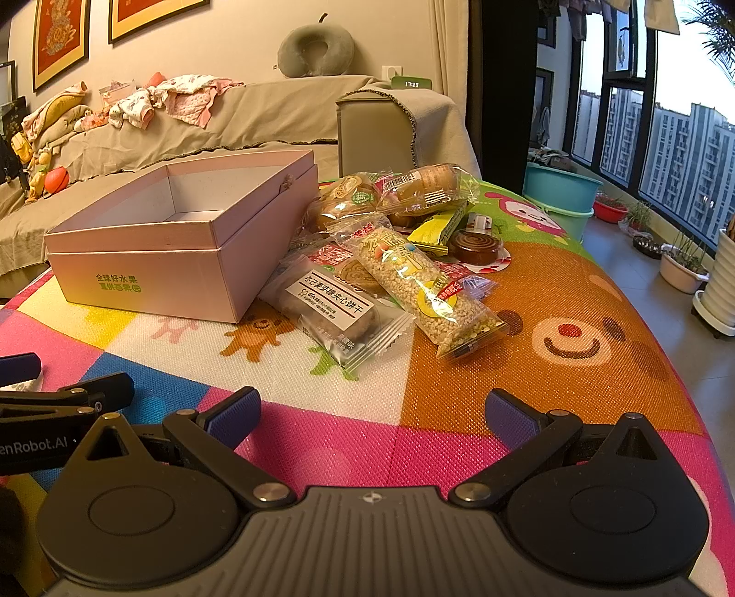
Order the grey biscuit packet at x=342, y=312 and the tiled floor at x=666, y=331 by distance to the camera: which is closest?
The grey biscuit packet is closer to the camera.

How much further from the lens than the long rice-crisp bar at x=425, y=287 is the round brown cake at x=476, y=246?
Just about 65 millimetres.

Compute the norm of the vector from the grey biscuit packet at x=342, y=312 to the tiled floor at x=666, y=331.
1518 millimetres or so.

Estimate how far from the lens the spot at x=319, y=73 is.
Roughly 1133 millimetres.

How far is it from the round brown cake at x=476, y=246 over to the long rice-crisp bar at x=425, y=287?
I'd say 89 millimetres.

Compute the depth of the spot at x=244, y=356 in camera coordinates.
175 millimetres from the camera.

